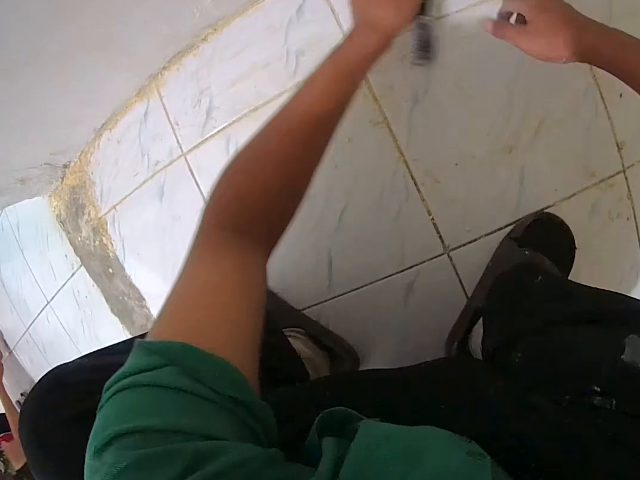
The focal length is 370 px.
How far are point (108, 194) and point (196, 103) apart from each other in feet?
0.848

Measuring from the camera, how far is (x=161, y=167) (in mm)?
546

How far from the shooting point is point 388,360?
21.95 inches

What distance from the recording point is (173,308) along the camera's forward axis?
0.824 feet

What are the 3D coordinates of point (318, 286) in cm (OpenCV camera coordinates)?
(-0.4, 7.0, 55.4)

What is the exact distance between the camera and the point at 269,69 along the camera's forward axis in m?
0.462

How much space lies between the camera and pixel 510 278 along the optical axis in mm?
451

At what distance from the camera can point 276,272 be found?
561 millimetres

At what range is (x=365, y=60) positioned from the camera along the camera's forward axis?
308 millimetres

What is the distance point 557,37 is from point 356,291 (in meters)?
0.427

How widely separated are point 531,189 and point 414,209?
16.6cm

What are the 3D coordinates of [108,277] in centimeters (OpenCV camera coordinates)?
(-44.2, 8.6, 66.7)

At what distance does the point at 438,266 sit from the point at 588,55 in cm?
34.7

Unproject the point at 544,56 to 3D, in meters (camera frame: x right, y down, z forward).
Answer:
(0.189, -0.160, 0.244)

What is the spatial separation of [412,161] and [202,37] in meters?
0.356

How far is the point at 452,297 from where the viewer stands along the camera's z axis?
504 millimetres

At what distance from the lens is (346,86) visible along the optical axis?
0.316 metres

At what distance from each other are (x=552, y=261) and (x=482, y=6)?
36.5cm
